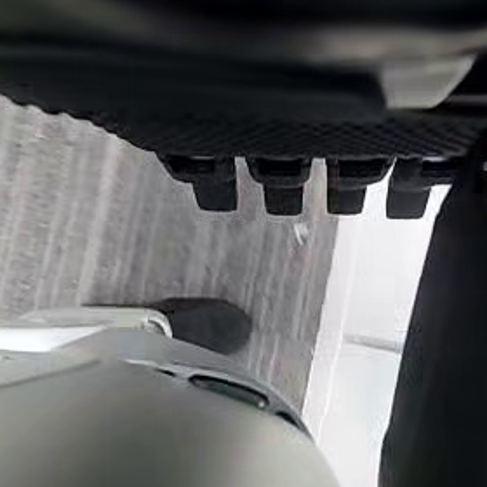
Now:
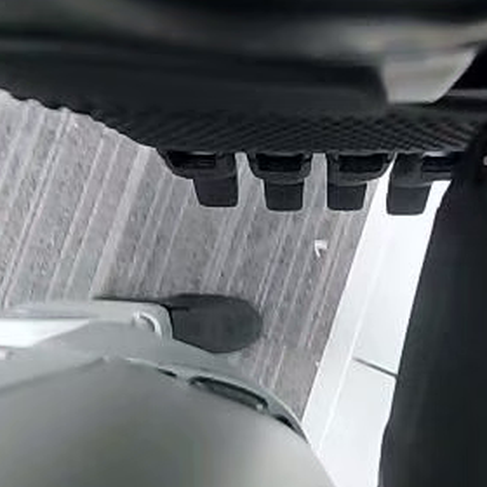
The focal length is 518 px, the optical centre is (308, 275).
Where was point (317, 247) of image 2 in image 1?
[298, 233]
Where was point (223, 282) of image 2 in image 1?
[208, 276]
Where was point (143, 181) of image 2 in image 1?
[115, 184]
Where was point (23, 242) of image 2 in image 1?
[3, 258]
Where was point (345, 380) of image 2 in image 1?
[339, 358]
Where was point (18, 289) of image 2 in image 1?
[3, 306]
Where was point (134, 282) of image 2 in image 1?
[119, 286]
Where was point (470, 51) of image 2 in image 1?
on the gripper
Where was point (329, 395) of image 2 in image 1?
[326, 376]
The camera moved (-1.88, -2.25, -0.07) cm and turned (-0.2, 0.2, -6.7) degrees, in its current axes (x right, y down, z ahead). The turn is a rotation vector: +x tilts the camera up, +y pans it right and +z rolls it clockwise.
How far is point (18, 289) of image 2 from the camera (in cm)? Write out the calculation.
In image 1: (3, 306)
Lens distortion: small
With the camera's turn undone = (3, 306) rotated by (0.2, -0.2, 6.7) degrees = (-1, 268)
Shift in y = 268 − 289 = -21 px
Pixels from centre = 268 − 275 = -7 px
Depth = (focal length × move down − pixels from centre × move ahead) ÷ shift = (518 × (-2.25) − (-7) × (-0.07)) ÷ (-21) = (-1165.5 − 0.49) ÷ (-21) = -1165.99 ÷ (-21) = 55.5 cm
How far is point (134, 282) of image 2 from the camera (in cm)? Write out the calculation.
In image 1: (119, 286)
Lens distortion: small
With the camera's turn undone = (119, 286) rotated by (0.2, -0.2, 6.7) degrees = (117, 262)
Shift in y = 262 − 282 = -20 px
Pixels from centre = 262 − 275 = -13 px
Depth = (focal length × move down − pixels from centre × move ahead) ÷ shift = (518 × (-2.25) − (-13) × (-0.07)) ÷ (-20) = (-1165.5 − 0.91) ÷ (-20) = -1166.41 ÷ (-20) = 58.3 cm
